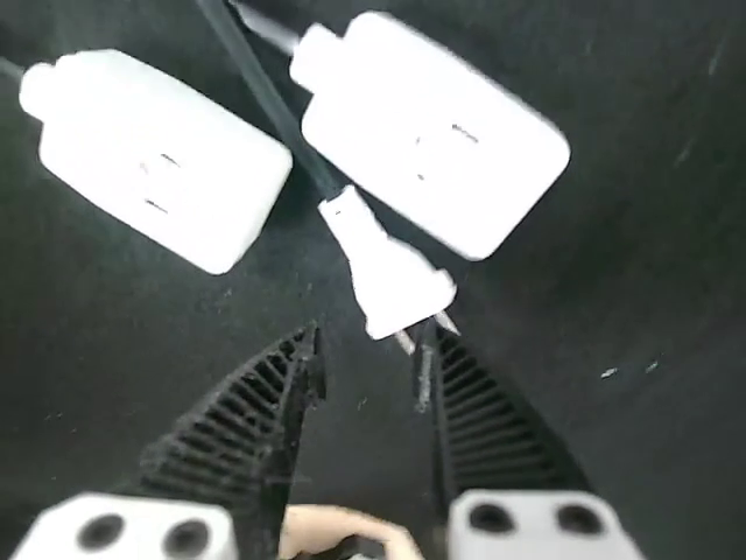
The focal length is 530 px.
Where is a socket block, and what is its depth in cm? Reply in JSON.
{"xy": [156, 158], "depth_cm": 11.0}
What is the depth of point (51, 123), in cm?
11.0
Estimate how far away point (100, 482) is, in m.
0.20
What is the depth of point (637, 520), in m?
0.19
